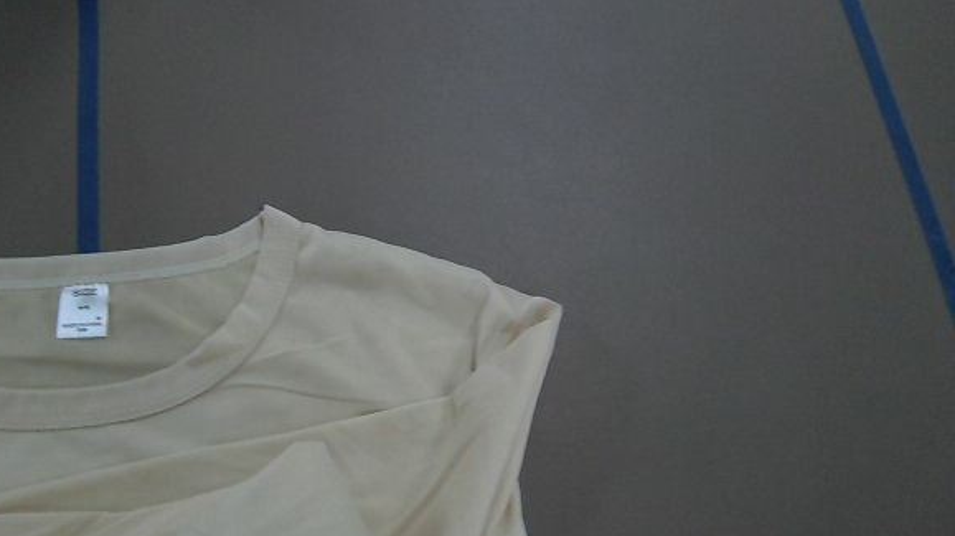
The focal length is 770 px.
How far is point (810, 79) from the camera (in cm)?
39.4
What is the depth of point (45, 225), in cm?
35.6
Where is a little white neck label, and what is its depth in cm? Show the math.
Position in the image: (84, 302)
Endpoints: (82, 284), (82, 337)
Span in pixels = 337 - 284 = 53 px
Actual span: about 2.5 cm
Depth = focal length * actual span / span in pixels = 770 * 2.5 / 53 = 36.3 cm
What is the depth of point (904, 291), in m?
0.359
